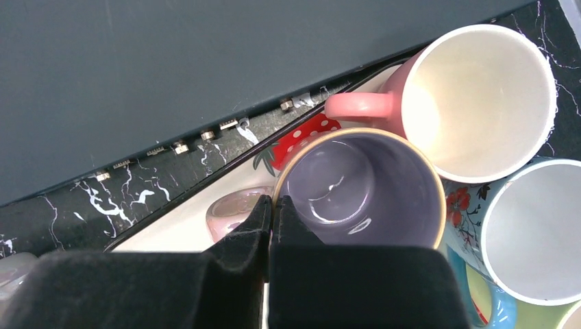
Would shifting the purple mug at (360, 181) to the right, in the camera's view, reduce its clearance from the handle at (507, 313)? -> yes
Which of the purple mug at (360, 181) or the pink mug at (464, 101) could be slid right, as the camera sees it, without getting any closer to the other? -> the pink mug
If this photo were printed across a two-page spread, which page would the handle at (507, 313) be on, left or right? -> right
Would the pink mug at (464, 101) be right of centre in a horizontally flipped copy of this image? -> no
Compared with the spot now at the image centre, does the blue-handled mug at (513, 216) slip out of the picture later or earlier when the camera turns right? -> later
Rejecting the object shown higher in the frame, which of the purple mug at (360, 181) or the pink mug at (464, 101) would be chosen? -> the purple mug
